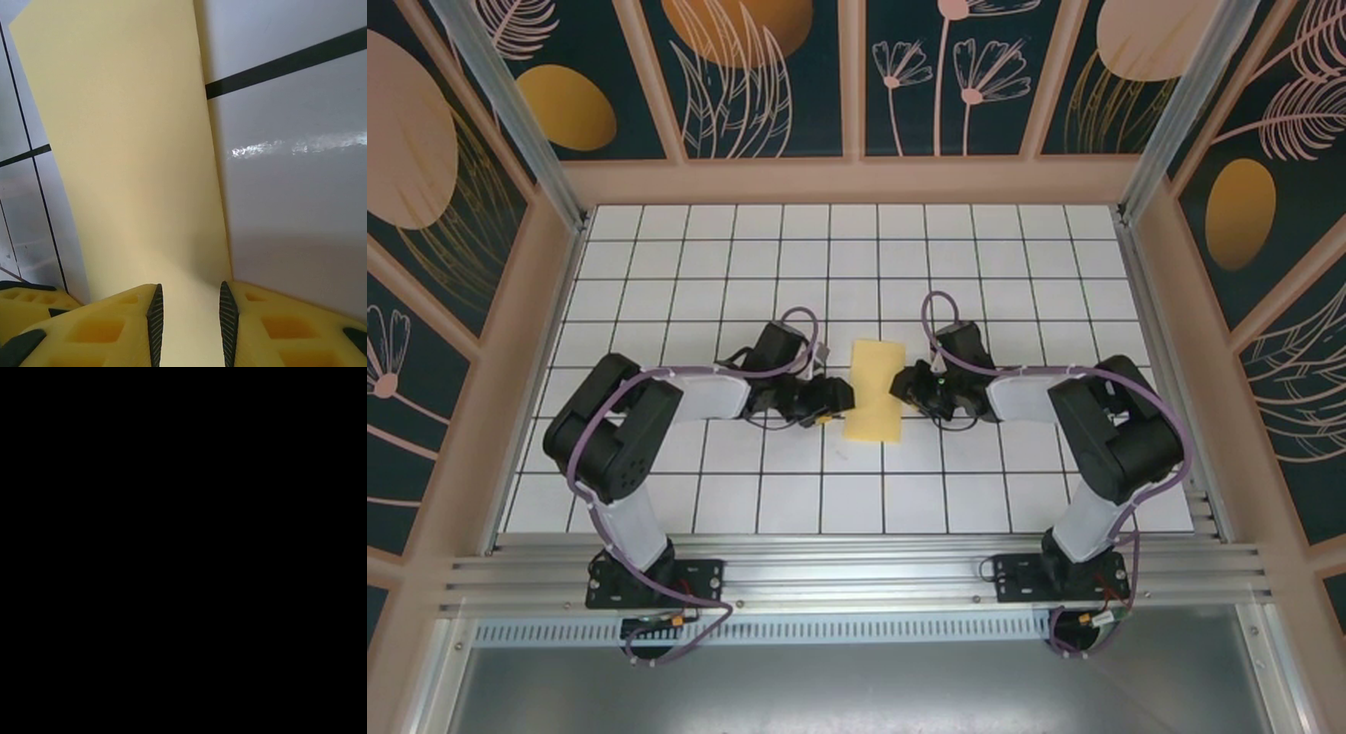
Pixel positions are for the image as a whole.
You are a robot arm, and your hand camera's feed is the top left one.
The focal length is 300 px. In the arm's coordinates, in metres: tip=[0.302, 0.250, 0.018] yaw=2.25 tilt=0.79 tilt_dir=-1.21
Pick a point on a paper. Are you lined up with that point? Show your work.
Paper: pixel (125, 137)
Spot straight below the gripper: (209, 287)
Gap right in the picture ≈ -0.038 m
Gap up in the picture ≈ 0.047 m
Picture right, in the arm's axes = (cos(yaw), sin(yaw)) = (cos(2.25), sin(2.25)) = (-0.628, 0.778)
Picture up, in the arm's axes = (-sin(yaw), cos(yaw)) = (-0.778, -0.628)
Move = gap right · picture right + gap up · picture up = -0.038 · (-0.628, 0.778) + 0.047 · (-0.778, -0.628) = (-0.013, -0.059) m
Target = tip + move = (0.302, 0.250) + (-0.013, -0.059) = (0.289, 0.191) m
Length of the move = √((-0.013)² + (-0.059)²) = 0.060 m
Lined up (within 0.02 m)? 0.060 ≥ 0.02, so no
